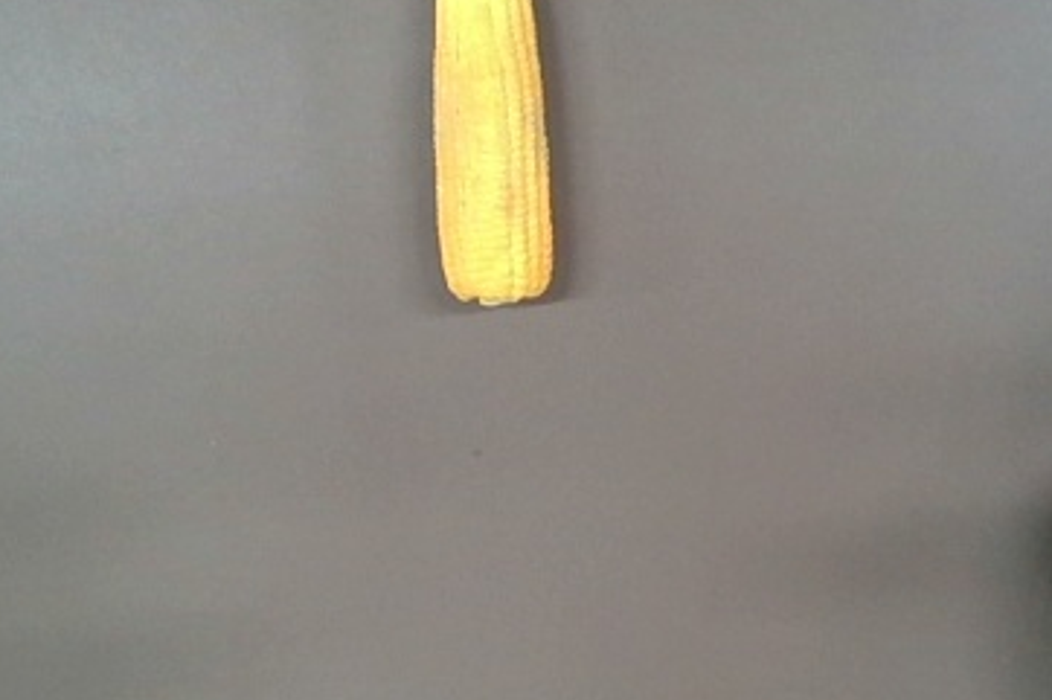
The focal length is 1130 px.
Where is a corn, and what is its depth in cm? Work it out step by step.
Location: (489, 74)
Endpoints: (434, 126), (544, 123)
Apparent size = sqrt((544 - 434)**2 + (126 - 123)**2) = 110 px
Actual size ~ 4.8 cm
Depth = focal length * actual size / apparent size = 1130 * 4.8 / 110 = 49.3 cm
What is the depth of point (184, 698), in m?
0.593
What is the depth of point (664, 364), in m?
0.553
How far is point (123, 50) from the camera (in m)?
0.523
